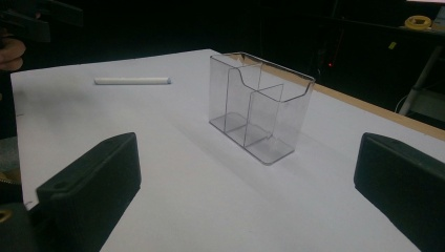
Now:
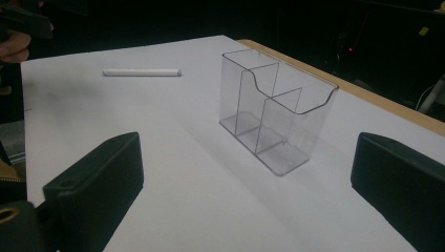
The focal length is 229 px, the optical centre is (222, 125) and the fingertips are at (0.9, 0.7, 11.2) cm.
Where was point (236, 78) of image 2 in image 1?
[224, 76]
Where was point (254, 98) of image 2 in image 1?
[241, 93]
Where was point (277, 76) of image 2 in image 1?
[261, 74]
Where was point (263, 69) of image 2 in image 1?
[249, 68]
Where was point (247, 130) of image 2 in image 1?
[235, 128]
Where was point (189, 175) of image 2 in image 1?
[183, 169]
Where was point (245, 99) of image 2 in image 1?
[232, 100]
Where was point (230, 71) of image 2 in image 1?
[218, 71]
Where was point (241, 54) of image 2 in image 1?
[228, 56]
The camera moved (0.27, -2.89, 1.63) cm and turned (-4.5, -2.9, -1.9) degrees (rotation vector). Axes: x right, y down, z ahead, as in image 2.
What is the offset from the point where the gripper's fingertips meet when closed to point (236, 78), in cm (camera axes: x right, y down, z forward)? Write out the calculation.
Same point in image 1: (224, 76)
Lens distortion: small
Without the rotation = (224, 76) rotated by (4.5, 2.9, 1.9) degrees = (238, 57)
Shift in y = 57 - 78 = -21 px
Pixels from centre = 57 - 125 = -68 px
Depth = (focal length * move down - pixels from centre * move ahead) / shift = (229 * (-2.89) - (-68) * 1.63) / (-21) = (-661.81 - (-110.84)) / (-21) = -550.97 / (-21) = 26.2 cm
Right of the camera = (x - centre x) * depth / focal length = (236 - 222) * 26.2 / 229 = 1.6 cm
Down from the camera = (y - centre y) * depth / focal length = (78 - 125) * 26.2 / 229 = -5.4 cm
Offset = (right, down, depth) - fingertips = (1.6, -5.4, 26.2) - (0.9, 0.7, 11.2) = (0.7, -6.1, 15.0) cm
If I closed now, would that point be between the fingertips? no
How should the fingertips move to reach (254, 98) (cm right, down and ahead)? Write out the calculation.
Same point in image 1: (241, 93)
Lens distortion: small
Without the rotation = (241, 93) rotated by (4.5, 2.9, 1.9) degrees = (254, 75)
Shift in y = 75 - 98 = -23 px
Pixels from centre = 75 - 125 = -50 px
Depth = (focal length * move down - pixels from centre * move ahead) / shift = (229 * (-2.89) - (-50) * 1.63) / (-23) = (-661.81 - (-81.5)) / (-23) = -580.31 / (-23) = 25.2 cm
Right of the camera = (x - centre x) * depth / focal length = (254 - 222) * 25.2 / 229 = 3.5 cm
Down from the camera = (y - centre y) * depth / focal length = (98 - 125) * 25.2 / 229 = -3.0 cm
Offset = (right, down, depth) - fingertips = (3.5, -3.0, 25.2) - (0.9, 0.7, 11.2) = (2.6, -3.7, 14.0) cm
If I closed now, would that point be between the fingertips? no
